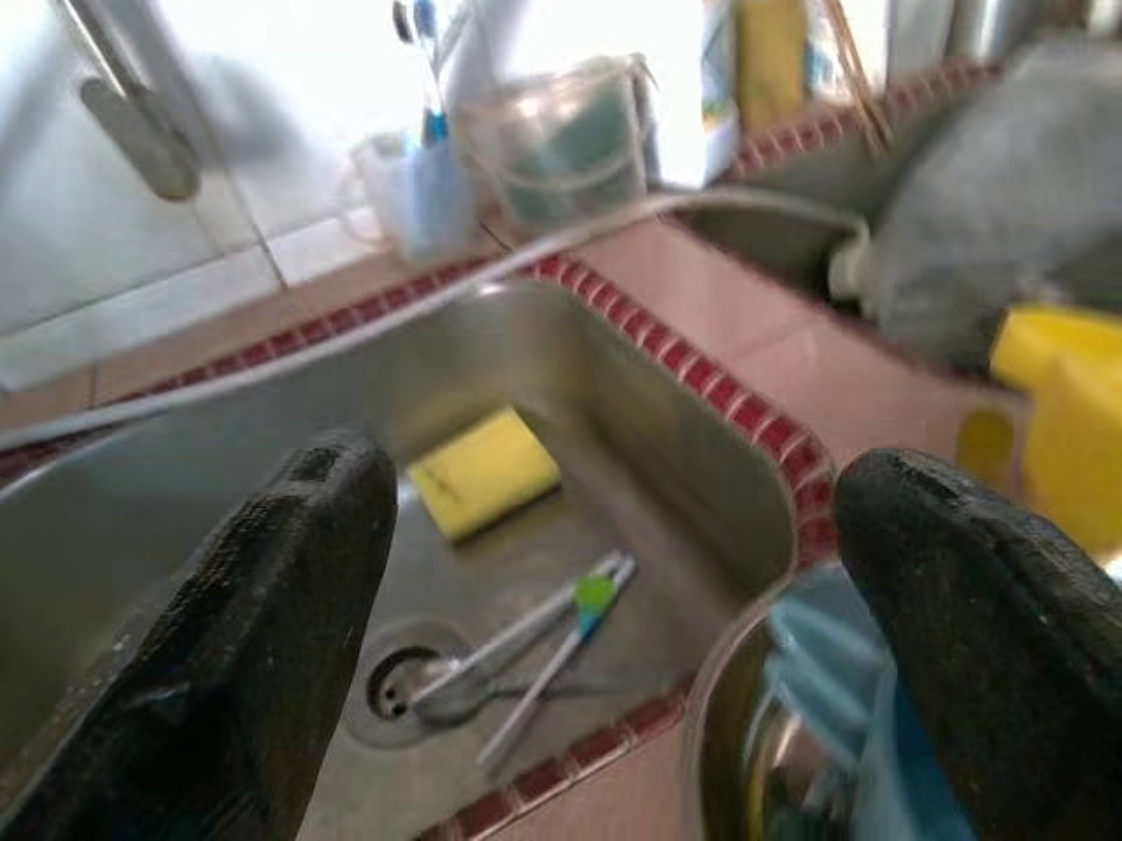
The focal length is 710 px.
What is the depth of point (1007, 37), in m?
0.582
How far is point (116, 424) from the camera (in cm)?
41.3
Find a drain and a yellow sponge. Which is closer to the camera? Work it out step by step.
Drain: pixel (395, 661), depth: about 43.4 cm
Yellow sponge: pixel (488, 472), depth: about 49.8 cm
Comparison: 43.4 < 49.8
Closer to the camera: drain
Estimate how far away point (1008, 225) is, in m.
0.518
